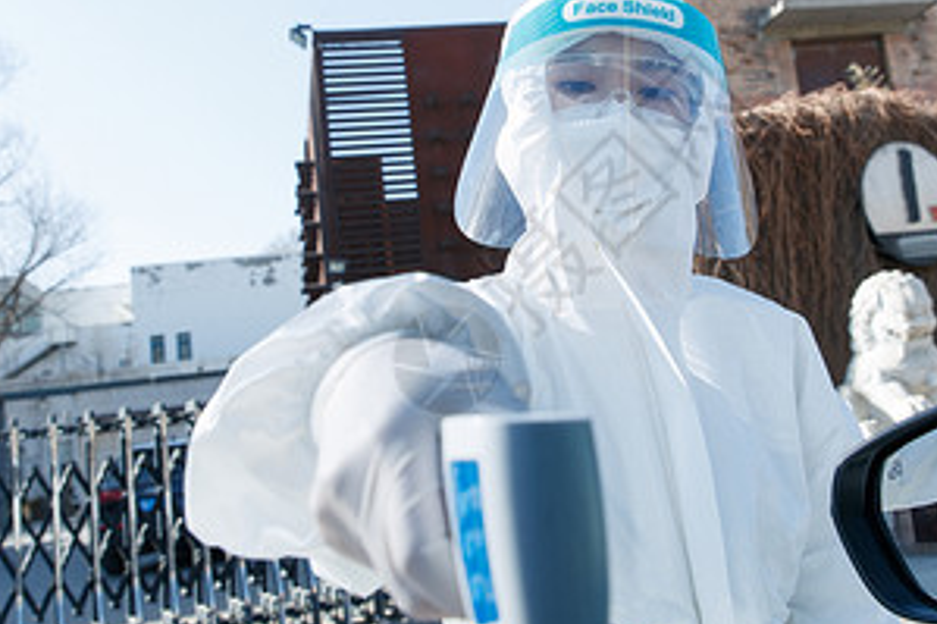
- Estimate how far from the lens the face shield at (609, 120) is.
A) 1100 mm B) 2324 mm
- A) 1100 mm
- Estimate how far from the lens the white face mask is.
A) 516 mm B) 2258 mm C) 1080 mm D) 247 mm
- C) 1080 mm
- Estimate how far from the lens the blue headband of face shield at (568, 29) is.
A) 628 mm B) 348 mm C) 1132 mm D) 193 mm
- C) 1132 mm
- Estimate how far from the lens pixel (506, 437) is.
A) 956 mm B) 248 mm C) 487 mm
- C) 487 mm
- Estimate how far from the lens pixel (556, 500) is.
A) 486 mm B) 211 mm C) 320 mm D) 139 mm
- A) 486 mm
